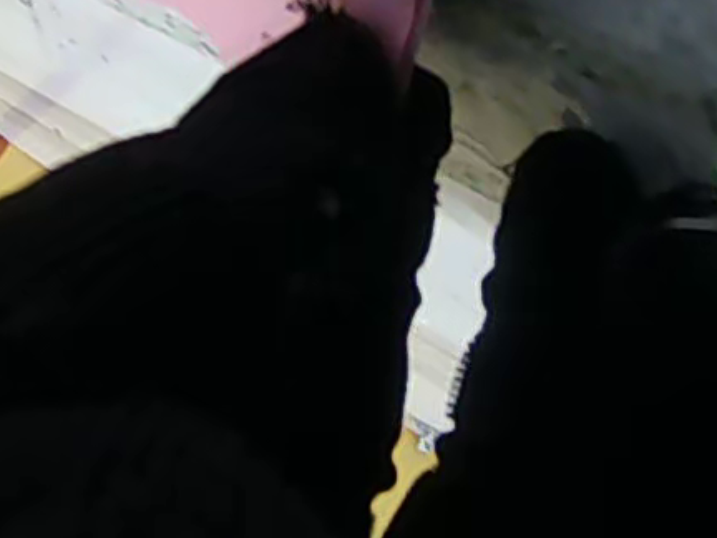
How far does the camera sit from point (48, 107)? Reply in plain English. The distance between the lens and point (48, 107) is 28.0cm.
Does the camera see point (118, 112) from a shorter distance than point (626, 48)? True or false? false
I'd like the distance from the camera to point (419, 27). Reply in plain English. Along the camera's viewing axis, point (419, 27) is 11.0cm out.
From this vantage point, how far off is point (536, 133)? Reply in plain English. The camera sees point (536, 133) at a depth of 11.9cm.
Is point (58, 133) more remote from the camera than point (593, 88)? True or false? true
Estimate the true distance between point (536, 133) and point (626, 48). Reply in plain English. In the real scene, point (536, 133) and point (626, 48) are separated by 2.5cm, point to point.
